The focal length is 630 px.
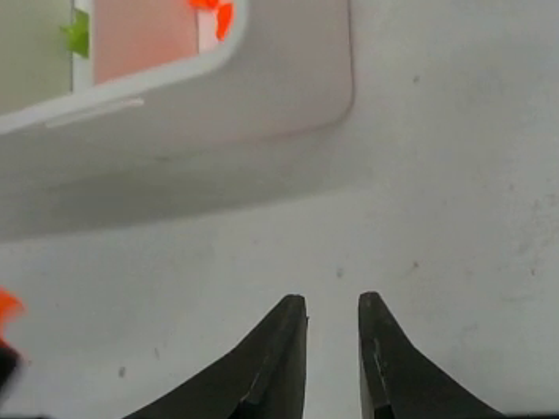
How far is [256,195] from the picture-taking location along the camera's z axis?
0.279 meters

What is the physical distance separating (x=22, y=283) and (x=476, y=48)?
27.3 cm

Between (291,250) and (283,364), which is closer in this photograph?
(283,364)

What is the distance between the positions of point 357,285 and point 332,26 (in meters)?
0.101

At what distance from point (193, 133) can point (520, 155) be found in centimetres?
12.7

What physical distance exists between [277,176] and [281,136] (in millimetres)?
17

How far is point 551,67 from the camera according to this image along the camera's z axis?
21.3cm

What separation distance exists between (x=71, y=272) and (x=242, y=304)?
0.369 ft

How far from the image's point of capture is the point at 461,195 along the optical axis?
0.743ft

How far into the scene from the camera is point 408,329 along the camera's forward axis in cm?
23.2

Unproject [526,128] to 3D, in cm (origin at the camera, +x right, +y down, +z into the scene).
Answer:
(8.8, -2.9, 21.6)

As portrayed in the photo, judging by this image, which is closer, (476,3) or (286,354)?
(286,354)

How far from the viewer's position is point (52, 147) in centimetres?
26.1

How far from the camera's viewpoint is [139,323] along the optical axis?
310 millimetres

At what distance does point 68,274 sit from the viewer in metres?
0.342

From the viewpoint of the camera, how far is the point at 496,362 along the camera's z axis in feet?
0.697

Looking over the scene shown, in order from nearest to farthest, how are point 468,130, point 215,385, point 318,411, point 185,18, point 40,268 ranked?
point 215,385 < point 468,130 < point 318,411 < point 185,18 < point 40,268

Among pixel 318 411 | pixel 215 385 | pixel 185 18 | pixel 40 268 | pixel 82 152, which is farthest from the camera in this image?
pixel 40 268

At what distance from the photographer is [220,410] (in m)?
0.082

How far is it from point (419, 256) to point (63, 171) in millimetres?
180

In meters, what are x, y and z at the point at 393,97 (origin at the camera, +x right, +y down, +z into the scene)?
(0.046, -0.045, 0.247)

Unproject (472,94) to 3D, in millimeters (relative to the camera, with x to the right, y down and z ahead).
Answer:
(73, -43, 229)

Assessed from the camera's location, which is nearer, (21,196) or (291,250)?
(291,250)
